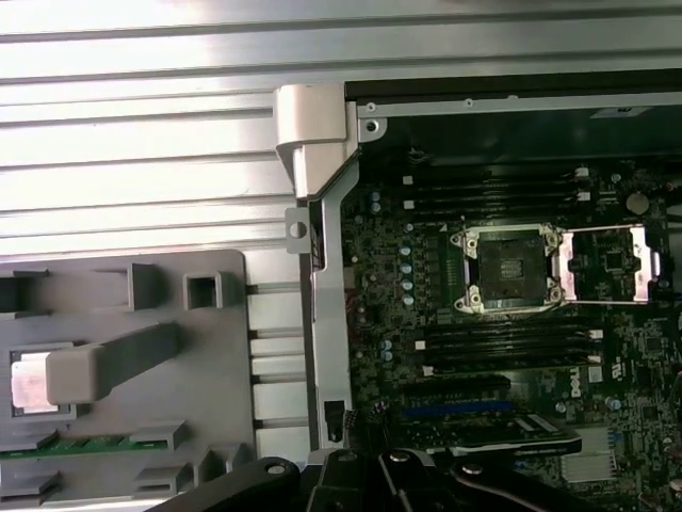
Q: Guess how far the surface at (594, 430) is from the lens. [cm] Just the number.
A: 35.4
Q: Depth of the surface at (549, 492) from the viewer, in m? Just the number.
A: 0.089
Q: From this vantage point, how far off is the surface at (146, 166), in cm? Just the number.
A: 37.8
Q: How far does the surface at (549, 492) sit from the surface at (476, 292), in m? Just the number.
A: 0.281
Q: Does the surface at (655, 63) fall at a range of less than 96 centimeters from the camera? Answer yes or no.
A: Yes.
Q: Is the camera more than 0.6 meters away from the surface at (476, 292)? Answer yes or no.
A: No.
